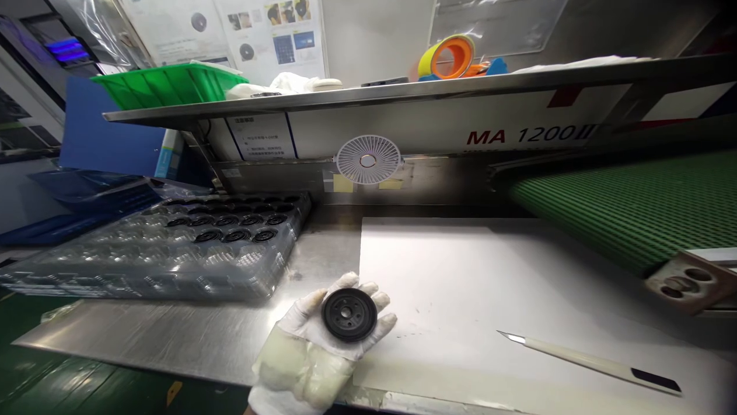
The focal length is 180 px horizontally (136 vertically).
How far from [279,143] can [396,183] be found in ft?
1.446

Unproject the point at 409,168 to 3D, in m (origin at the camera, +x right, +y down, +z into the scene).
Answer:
(0.121, -0.159, 0.591)

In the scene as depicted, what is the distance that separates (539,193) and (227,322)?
616 mm

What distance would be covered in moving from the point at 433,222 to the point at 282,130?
61.7 centimetres

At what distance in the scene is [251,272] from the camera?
0.967 ft

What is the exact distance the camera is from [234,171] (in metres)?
0.586

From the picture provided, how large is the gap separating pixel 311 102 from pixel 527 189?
44.7 cm

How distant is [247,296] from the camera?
30.5cm

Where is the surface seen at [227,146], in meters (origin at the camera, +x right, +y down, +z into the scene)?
(-0.509, -0.292, 0.583)

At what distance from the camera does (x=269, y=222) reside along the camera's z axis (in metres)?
0.464

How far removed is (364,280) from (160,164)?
0.695 m

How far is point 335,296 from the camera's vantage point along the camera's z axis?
22.1 cm

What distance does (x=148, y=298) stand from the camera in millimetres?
302

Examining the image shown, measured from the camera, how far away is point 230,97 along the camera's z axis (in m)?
0.321

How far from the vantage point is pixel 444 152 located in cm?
65.1

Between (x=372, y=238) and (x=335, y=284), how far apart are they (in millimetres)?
271

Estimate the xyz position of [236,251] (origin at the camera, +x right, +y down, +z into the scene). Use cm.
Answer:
(-28.7, 12.9, 35.7)

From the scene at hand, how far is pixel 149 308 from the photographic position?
286 millimetres
